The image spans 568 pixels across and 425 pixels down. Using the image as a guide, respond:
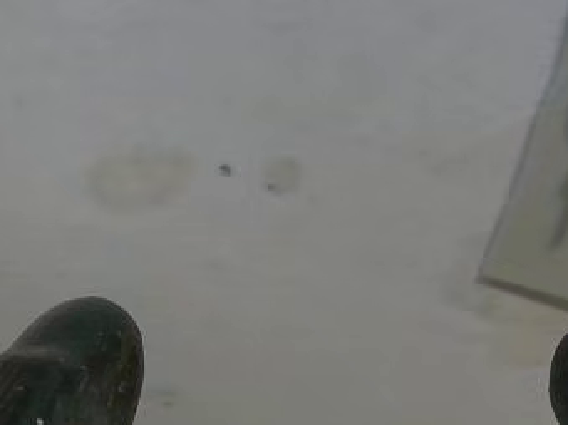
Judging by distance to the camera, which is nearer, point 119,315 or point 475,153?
point 119,315

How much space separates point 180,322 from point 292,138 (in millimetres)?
158

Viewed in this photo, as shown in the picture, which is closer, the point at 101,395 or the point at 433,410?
the point at 101,395

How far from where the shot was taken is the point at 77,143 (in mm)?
483

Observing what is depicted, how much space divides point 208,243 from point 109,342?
15.27 inches

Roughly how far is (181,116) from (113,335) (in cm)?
38.3

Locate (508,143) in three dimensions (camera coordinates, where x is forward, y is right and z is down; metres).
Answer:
(0.417, 0.137, -0.042)

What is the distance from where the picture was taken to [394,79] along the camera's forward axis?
427mm

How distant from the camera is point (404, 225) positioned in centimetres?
44.2

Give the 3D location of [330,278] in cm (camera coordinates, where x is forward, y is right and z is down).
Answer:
(46.1, 3.2, 4.5)

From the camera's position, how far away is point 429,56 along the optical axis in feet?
1.376

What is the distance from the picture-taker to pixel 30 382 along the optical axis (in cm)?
7.0

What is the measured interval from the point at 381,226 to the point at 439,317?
7.3 cm

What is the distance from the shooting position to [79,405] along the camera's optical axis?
0.075m

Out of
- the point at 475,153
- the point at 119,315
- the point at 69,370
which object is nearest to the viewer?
the point at 69,370

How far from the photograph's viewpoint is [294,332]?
1.557ft

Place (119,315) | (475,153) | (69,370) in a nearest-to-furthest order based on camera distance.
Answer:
(69,370) < (119,315) < (475,153)

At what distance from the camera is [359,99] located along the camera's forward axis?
434 millimetres

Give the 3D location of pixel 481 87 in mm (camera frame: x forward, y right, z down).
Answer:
(415, 119, -74)

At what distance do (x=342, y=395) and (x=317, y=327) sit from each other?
5.5 centimetres

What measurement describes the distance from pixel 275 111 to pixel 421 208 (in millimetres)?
113

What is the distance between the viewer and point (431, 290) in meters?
0.446

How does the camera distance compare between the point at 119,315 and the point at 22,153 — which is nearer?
the point at 119,315
